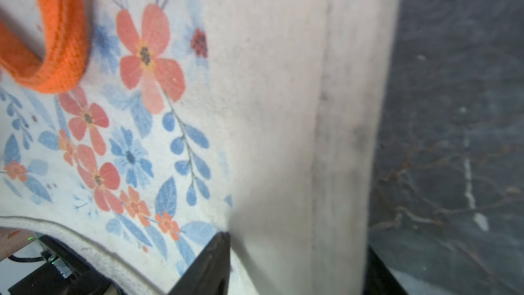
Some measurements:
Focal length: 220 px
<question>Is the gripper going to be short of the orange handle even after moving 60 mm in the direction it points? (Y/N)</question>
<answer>N</answer>
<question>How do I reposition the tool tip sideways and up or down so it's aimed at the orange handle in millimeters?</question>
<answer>left: 115 mm, then up: 58 mm</answer>
